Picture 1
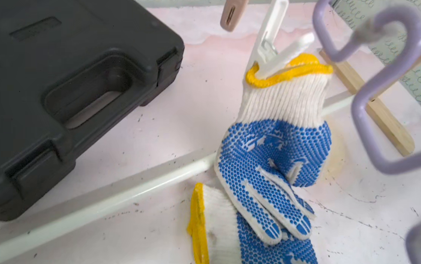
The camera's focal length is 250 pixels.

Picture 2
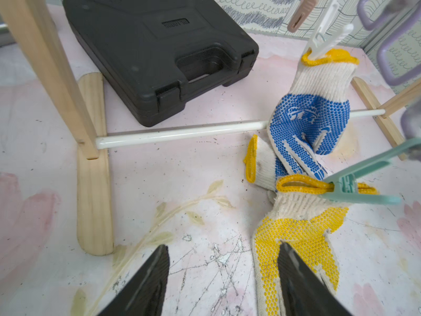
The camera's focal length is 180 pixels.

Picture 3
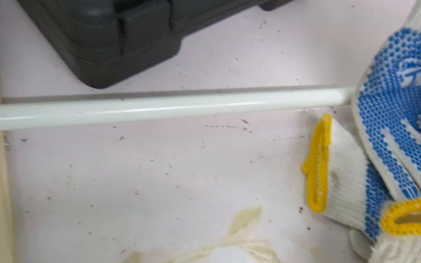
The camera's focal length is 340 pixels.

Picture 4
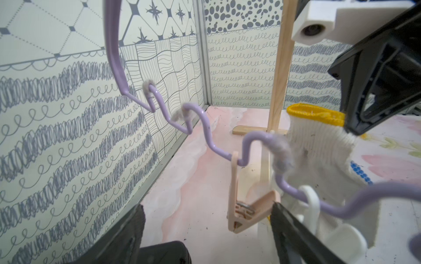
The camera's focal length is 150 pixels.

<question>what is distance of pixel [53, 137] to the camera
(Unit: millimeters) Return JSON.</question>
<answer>{"result_mm": 196}</answer>
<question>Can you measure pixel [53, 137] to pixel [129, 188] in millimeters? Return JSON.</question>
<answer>{"result_mm": 170}</answer>
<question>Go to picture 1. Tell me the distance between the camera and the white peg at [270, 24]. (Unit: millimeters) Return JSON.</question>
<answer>{"result_mm": 170}</answer>
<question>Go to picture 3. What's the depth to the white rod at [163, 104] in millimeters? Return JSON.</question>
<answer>{"result_mm": 220}</answer>
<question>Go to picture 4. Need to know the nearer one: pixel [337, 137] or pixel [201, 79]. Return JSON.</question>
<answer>{"result": "pixel [337, 137]"}</answer>
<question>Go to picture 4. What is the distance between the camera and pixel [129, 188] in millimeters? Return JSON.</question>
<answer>{"result_mm": 321}</answer>
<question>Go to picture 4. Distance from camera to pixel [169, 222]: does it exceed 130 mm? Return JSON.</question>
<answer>{"result": true}</answer>
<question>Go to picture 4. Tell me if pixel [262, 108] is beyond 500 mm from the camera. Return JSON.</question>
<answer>{"result": true}</answer>
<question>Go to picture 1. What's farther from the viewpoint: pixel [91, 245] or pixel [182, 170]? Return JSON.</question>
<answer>{"result": "pixel [182, 170]"}</answer>
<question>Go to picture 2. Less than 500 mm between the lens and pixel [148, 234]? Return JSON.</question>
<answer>{"result": true}</answer>
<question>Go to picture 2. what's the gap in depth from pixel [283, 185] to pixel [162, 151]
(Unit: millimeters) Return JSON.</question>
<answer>{"result_mm": 88}</answer>
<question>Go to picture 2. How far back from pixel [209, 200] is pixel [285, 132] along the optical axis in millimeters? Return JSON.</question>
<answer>{"result_mm": 44}</answer>
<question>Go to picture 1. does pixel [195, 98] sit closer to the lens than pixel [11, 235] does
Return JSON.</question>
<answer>{"result": false}</answer>
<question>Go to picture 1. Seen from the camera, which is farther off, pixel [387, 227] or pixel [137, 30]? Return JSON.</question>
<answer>{"result": "pixel [387, 227]"}</answer>
